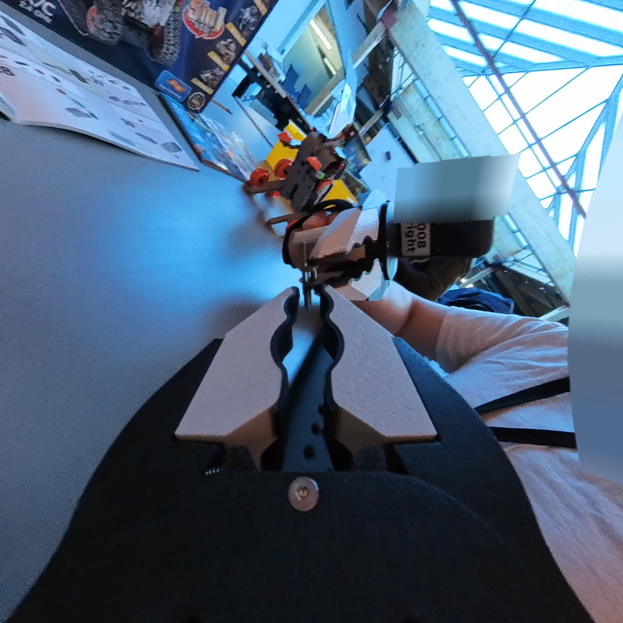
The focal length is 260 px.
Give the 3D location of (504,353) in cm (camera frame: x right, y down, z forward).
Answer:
(26.5, 5.8, 36.0)

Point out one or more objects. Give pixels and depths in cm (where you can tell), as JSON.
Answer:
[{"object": "grey table", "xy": [101, 269], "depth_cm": 16.3}, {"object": "chain", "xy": [307, 281]}, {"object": "kit box", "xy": [168, 40], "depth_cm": 33.3}]

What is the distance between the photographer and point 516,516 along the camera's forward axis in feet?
0.165

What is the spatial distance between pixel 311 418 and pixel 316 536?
165mm

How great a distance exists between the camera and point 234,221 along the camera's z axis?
338 mm

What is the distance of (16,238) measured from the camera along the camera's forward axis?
137 mm

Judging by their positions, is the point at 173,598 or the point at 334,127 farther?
the point at 334,127

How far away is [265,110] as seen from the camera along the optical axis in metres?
4.623

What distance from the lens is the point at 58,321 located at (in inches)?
5.15

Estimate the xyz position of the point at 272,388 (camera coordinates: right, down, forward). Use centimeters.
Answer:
(-1.1, 2.2, 7.6)

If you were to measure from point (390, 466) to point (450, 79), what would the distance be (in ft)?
23.356

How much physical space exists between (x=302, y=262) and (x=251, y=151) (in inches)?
22.21

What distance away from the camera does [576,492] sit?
0.208m

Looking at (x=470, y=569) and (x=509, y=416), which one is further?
(x=509, y=416)

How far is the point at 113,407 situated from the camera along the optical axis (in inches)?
5.05

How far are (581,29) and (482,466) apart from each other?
7.826 m

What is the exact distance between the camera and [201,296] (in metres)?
0.218

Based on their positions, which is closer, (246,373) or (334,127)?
(246,373)
